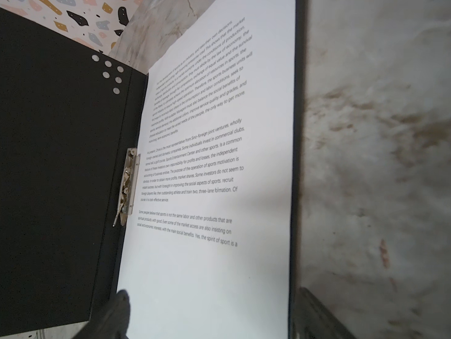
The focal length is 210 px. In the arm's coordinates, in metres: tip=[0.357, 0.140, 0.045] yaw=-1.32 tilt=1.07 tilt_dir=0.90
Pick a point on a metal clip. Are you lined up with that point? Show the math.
Metal clip: pixel (128, 184)
Spot straight below the gripper: (250, 290)
Gap right in the picture ≈ -0.178 m
Gap up in the picture ≈ 0.096 m
Picture right, in the arm's axes = (cos(yaw), sin(yaw)) = (cos(-1.32), sin(-1.32)) = (0.248, -0.969)
Picture up, in the arm's axes = (-sin(yaw), cos(yaw)) = (0.969, 0.248)
Move = gap right × picture right + gap up × picture up = -0.178 × (0.248, -0.969) + 0.096 × (0.969, 0.248) = (0.049, 0.196) m
Target = tip + move = (0.357, 0.140) + (0.049, 0.196) = (0.406, 0.336) m
Length of the move = √(0.049² + 0.196²) = 0.202 m
Lined up (within 0.02 m)? 0.202 ≥ 0.02, so no
